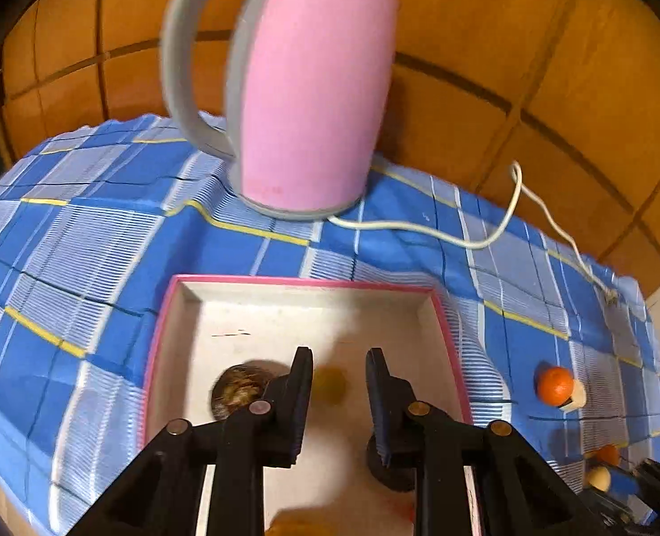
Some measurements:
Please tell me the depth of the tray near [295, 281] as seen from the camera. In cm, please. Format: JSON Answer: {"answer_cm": 17.9}
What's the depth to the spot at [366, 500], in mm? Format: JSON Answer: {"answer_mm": 118}
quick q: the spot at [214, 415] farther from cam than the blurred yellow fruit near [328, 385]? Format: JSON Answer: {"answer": false}
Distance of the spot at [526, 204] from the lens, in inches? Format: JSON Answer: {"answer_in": 14.4}
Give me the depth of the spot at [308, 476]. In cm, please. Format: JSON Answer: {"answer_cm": 12.5}
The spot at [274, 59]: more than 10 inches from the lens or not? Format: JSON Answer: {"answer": false}
